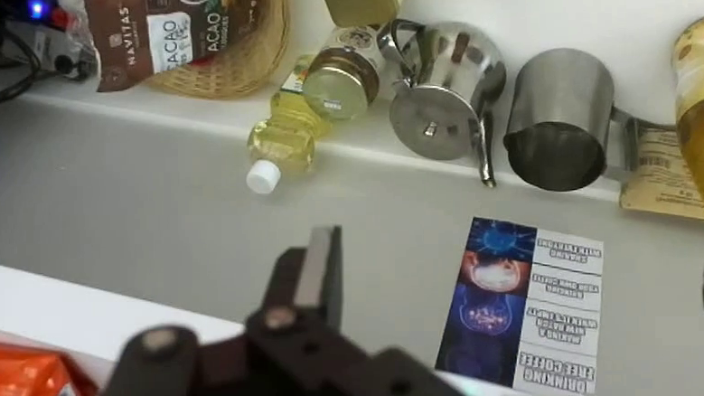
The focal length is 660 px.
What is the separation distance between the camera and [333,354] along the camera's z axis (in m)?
0.106

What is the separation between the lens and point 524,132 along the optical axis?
631 millimetres

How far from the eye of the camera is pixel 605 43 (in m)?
0.668

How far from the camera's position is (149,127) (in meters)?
0.831

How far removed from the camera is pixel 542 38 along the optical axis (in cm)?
68.9

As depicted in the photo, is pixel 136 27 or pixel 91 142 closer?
pixel 136 27

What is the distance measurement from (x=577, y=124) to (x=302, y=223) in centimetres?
29.6

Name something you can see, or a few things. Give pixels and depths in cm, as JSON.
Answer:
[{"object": "metal jug", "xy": [563, 121], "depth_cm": 60.8}, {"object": "printed card", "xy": [522, 305], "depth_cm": 60.5}, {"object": "wall", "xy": [134, 207], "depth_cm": 74.7}]

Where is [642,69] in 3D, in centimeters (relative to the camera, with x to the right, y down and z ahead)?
(30.5, -13.5, 67.3)

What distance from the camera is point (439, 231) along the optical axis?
2.207ft

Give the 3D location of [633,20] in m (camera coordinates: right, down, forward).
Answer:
(0.282, -0.178, 0.641)

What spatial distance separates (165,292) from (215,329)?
321mm

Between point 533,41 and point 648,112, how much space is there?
0.496ft

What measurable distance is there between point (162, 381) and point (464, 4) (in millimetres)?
654

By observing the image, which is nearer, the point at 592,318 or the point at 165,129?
the point at 592,318

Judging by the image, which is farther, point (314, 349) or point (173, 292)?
point (173, 292)

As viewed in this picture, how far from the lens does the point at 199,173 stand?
77.0cm

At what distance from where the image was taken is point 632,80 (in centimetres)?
68.8
